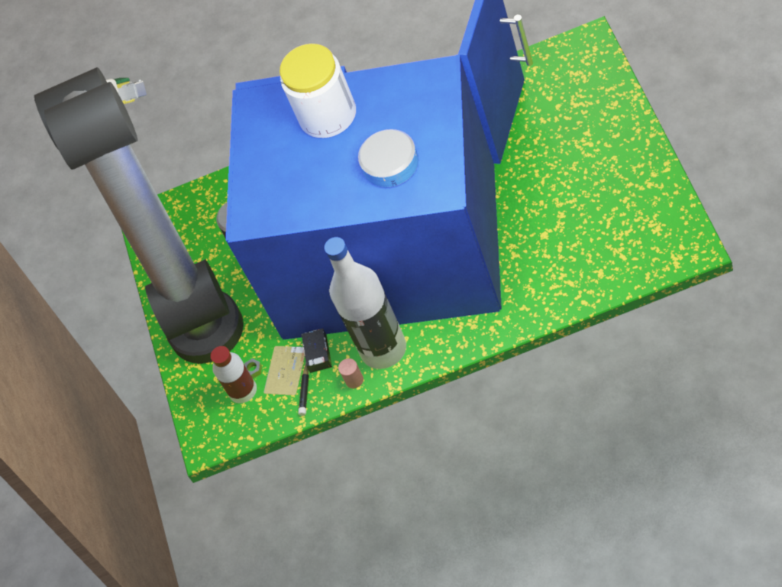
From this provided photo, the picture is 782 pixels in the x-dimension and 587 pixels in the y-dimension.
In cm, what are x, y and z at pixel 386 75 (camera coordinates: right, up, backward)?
(-0.8, 33.3, -270.6)

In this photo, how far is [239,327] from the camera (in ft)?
9.386

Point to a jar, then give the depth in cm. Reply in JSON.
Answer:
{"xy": [317, 90], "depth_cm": 257.8}

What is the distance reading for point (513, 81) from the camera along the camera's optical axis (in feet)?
9.669

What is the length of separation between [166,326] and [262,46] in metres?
1.438

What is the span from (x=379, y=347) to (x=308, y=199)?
269 millimetres

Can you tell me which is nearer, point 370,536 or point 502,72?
point 502,72

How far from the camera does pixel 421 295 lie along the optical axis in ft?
8.998

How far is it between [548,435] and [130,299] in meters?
0.980

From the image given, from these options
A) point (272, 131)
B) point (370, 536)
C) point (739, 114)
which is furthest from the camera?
point (739, 114)

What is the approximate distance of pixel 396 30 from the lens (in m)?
4.001

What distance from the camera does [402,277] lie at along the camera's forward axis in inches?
106.18

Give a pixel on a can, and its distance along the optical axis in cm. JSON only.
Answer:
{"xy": [388, 158], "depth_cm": 257.8}

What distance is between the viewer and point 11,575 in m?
3.501

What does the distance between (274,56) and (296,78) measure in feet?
4.886

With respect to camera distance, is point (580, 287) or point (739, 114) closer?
point (580, 287)

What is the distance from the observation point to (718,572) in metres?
3.169

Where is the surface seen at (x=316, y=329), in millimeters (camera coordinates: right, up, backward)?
(-119, -57, -2825)

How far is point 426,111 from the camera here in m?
2.651
